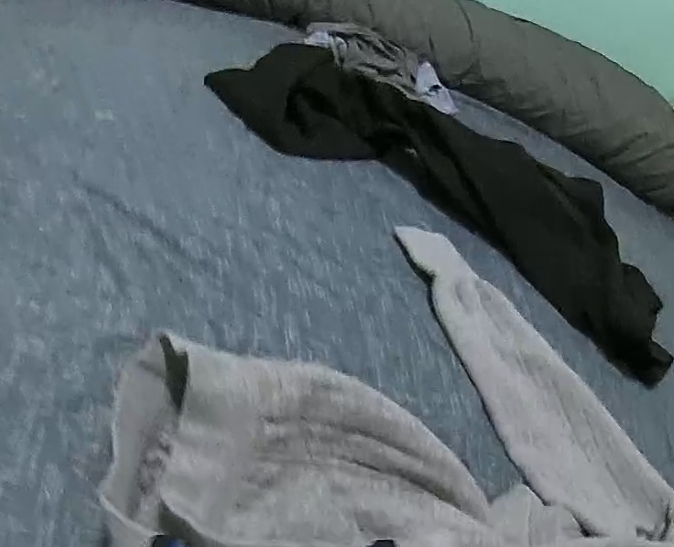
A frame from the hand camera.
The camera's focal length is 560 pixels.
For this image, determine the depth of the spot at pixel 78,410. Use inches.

around 11.3 in

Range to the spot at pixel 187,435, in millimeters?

around 263 mm

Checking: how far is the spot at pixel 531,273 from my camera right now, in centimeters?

around 63.2 cm

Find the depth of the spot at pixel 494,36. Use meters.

around 0.990 m

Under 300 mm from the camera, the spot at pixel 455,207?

nope

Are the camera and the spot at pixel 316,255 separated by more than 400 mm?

yep

